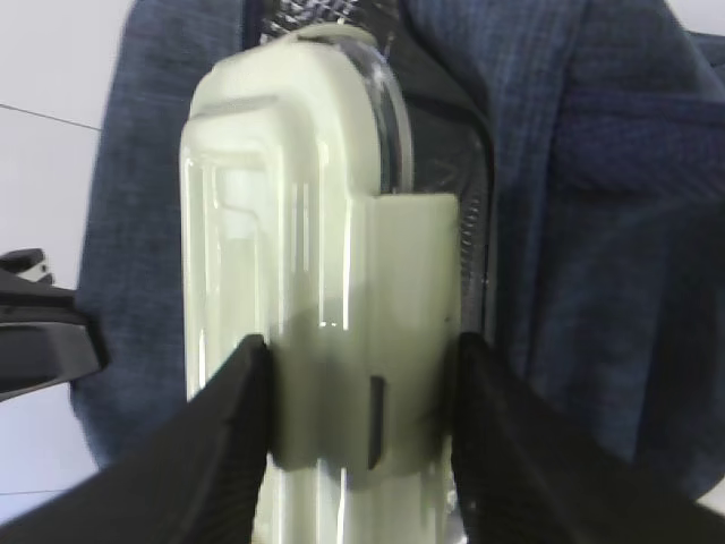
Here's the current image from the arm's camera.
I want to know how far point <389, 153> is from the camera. 3.8 in.
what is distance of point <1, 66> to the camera 15.4 in.
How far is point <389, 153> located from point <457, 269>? 1.0 in.
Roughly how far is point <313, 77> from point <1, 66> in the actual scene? 15.4 in.
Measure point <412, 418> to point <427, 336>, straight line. 0.6 in.
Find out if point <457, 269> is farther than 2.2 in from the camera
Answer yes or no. Yes.
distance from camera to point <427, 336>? 3.9 in.
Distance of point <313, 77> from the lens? 3.9 in.
